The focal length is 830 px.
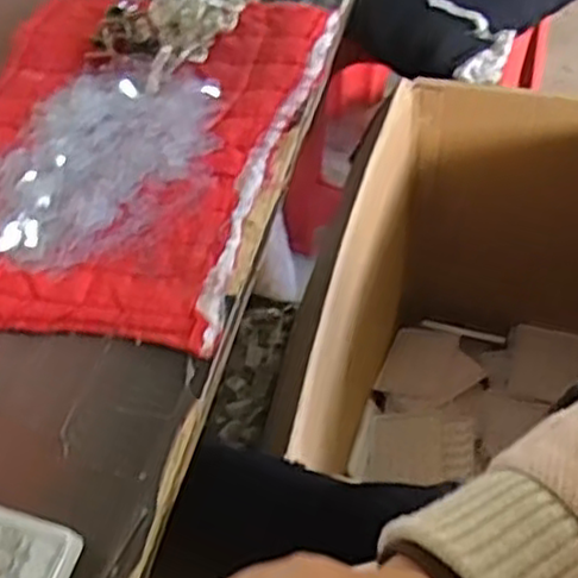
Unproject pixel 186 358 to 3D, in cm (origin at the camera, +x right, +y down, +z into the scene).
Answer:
(-5.9, 4.0, 47.2)

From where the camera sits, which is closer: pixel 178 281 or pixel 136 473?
pixel 136 473

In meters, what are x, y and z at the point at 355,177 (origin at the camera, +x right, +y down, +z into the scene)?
(0.077, -0.128, 0.986)

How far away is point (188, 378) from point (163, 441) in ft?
0.130

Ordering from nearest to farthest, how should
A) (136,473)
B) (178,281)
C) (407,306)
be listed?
1. (136,473)
2. (178,281)
3. (407,306)

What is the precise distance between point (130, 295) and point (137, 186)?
0.275ft

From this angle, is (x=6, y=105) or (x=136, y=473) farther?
(x=6, y=105)

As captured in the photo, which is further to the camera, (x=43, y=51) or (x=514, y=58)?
(x=514, y=58)

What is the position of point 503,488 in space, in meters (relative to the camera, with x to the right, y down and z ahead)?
(0.086, 0.080, 0.330)

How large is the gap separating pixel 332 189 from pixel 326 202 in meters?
0.022

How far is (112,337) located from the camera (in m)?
0.486

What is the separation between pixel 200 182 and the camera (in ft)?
1.798

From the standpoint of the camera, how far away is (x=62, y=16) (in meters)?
0.659

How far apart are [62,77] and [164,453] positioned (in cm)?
31.3

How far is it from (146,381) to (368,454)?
65.9 cm

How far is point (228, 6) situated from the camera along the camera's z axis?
64.1cm

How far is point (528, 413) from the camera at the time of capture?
1142 millimetres

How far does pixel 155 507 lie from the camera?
0.425 metres

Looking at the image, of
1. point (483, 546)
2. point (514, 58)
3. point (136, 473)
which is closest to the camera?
point (483, 546)

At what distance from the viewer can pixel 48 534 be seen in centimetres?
40.4

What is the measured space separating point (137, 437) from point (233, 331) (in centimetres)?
8.5

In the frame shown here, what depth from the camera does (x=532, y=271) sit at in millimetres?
1118

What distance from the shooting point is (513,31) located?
958mm
